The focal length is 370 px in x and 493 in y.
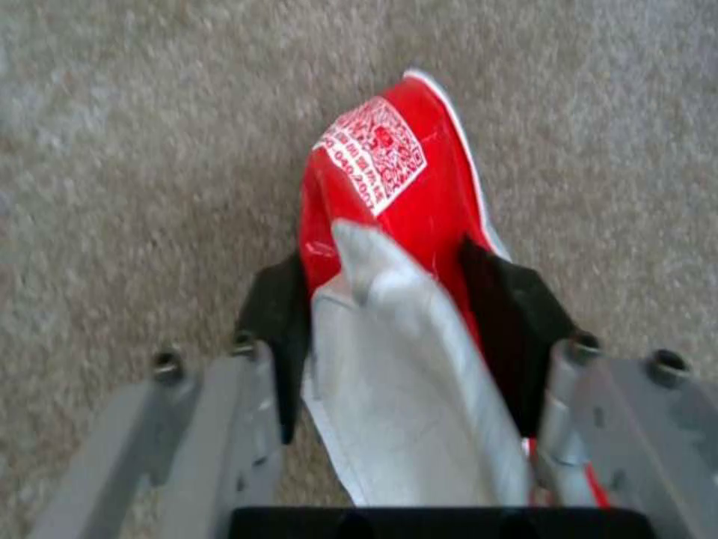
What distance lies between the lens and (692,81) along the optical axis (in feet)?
0.675

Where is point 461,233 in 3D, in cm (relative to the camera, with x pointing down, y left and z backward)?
(-0.9, -3.4, -12.4)

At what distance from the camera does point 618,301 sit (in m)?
0.167

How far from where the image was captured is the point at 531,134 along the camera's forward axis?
160mm

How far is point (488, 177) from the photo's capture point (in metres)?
0.151

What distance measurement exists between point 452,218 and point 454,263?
1.1cm

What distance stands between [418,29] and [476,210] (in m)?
0.067

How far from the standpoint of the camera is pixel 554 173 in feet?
0.532

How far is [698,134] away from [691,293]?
7.0cm

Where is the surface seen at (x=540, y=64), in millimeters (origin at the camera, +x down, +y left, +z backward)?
(-70, -82, -167)

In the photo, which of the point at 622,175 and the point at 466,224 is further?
the point at 622,175

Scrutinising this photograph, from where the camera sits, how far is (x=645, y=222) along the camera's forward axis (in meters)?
0.179

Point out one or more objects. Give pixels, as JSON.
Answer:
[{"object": "red-white snack packet", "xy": [389, 225]}]

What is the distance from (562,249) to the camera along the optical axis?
159mm

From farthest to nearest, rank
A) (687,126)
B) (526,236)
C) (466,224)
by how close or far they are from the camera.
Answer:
(687,126), (526,236), (466,224)

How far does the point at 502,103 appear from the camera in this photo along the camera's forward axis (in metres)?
0.157

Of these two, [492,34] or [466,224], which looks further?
[492,34]
